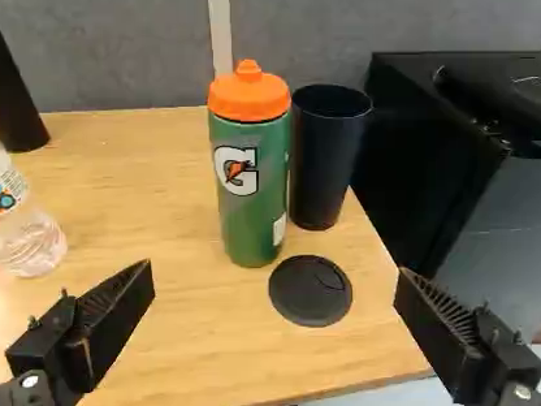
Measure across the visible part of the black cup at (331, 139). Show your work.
True size: about 17.2 cm
Edge pixels: (329, 227), (333, 85)
Apparent size = sqrt((333 - 329)^2 + (227 - 85)^2) = 142 px
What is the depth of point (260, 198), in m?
0.292
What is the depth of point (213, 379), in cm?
26.8
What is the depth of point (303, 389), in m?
0.264
